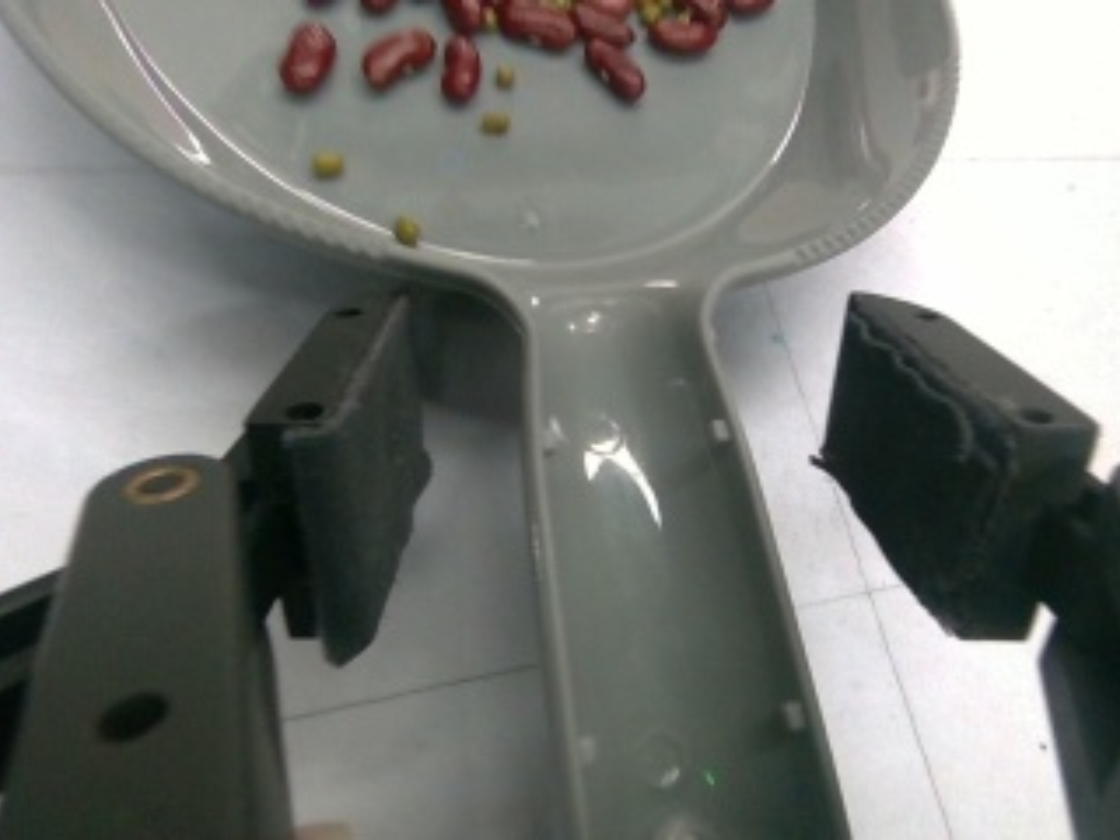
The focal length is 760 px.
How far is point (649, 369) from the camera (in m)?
0.098
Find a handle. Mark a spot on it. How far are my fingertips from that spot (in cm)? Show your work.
Where the fingertips would meet: pixel (614, 387), depth ≈ 10.8 cm
Handle: pixel (680, 687), depth ≈ 8.1 cm
Ahead = object depth − fingertip depth = 8.1 − 10.8 = -2.7 cm
Right of the fingertips ≈ 0.6 cm
Down from the fingertips ≈ 3.3 cm
Total distance = √(ahead² + right² + down²) = √((-2.7)² + 0.6² + 3.3²) = 4.3 cm
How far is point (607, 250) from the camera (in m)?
0.131
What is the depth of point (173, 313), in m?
0.121
